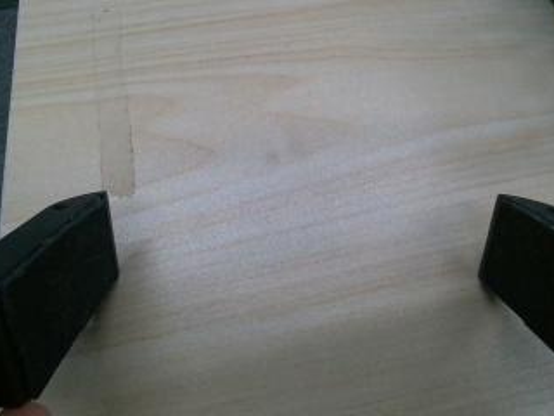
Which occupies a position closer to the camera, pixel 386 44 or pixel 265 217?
pixel 265 217

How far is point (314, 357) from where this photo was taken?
88mm

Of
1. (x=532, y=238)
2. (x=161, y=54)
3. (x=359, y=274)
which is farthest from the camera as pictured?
(x=161, y=54)

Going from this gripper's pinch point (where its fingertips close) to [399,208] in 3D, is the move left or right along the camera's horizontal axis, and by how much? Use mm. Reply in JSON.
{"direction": "right", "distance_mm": 25}

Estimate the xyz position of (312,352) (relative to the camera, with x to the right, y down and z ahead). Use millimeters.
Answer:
(8, 34, 88)

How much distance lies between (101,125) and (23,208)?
0.105 ft

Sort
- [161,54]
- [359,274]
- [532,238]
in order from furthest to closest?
[161,54] → [359,274] → [532,238]

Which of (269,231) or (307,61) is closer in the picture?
(269,231)

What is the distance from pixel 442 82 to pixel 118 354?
0.123 meters

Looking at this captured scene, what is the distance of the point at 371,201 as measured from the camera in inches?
4.11

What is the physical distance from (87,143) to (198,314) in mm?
61

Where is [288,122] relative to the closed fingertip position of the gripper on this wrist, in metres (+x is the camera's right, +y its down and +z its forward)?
(-0.005, -0.028, 0.003)

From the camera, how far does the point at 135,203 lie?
0.102m

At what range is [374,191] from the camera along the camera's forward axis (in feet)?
0.347

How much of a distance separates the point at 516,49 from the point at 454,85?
0.098 ft

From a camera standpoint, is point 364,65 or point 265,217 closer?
point 265,217

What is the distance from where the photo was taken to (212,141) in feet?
0.365

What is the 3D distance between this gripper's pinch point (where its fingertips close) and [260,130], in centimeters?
2.9

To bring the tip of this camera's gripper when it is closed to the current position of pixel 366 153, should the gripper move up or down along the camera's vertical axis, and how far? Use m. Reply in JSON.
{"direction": "up", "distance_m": 0.018}

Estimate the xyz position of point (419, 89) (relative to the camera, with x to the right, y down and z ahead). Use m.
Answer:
(0.046, -0.038, 0.121)

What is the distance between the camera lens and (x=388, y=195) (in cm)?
10.6

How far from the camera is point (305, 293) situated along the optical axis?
9.4 cm

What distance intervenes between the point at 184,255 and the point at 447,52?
0.109 meters

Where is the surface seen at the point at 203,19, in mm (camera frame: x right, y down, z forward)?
(-26, -66, 132)

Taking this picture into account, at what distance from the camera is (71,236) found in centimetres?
6.8

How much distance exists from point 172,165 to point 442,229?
77 millimetres

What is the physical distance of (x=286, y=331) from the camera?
9.0cm
